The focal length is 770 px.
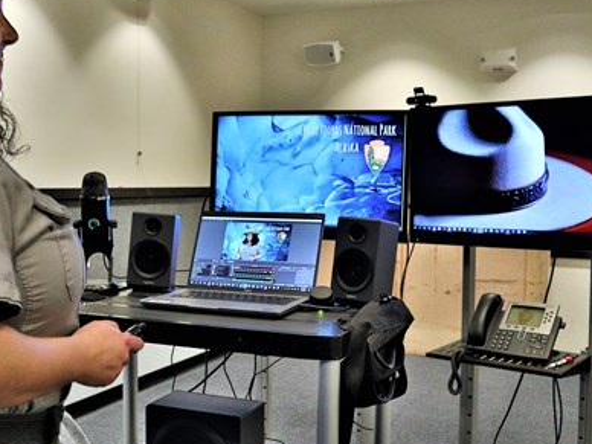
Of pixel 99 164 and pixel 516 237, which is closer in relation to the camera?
pixel 516 237

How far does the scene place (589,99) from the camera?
230 cm

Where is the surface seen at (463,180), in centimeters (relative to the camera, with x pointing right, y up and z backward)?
(52, 13, -245)

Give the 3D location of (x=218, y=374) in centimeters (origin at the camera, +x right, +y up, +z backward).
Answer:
(-47, -92, -465)

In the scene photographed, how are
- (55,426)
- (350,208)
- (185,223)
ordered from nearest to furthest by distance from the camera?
(55,426) → (350,208) → (185,223)

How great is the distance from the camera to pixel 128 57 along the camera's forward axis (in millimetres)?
4269

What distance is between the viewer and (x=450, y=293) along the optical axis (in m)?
5.30

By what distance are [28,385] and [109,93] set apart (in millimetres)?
3360

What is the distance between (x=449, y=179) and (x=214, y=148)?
1090 mm

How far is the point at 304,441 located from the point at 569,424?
1363mm

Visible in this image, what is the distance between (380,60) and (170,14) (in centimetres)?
168

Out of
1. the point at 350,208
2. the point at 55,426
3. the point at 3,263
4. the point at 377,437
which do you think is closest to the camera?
the point at 3,263

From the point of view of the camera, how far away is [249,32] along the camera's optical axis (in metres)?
5.71

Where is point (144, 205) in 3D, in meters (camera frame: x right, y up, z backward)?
(-0.89, 0.10, -4.46)

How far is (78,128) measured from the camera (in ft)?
12.7

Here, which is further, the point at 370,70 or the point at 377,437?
the point at 370,70

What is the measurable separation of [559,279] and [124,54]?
3.17 metres

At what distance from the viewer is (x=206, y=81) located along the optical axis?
5121mm

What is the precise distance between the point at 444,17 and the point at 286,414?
3.02 m

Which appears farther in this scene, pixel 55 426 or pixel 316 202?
pixel 316 202

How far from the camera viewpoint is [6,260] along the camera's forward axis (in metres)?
0.91

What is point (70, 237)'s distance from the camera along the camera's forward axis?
3.51 ft

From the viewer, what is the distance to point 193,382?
457cm
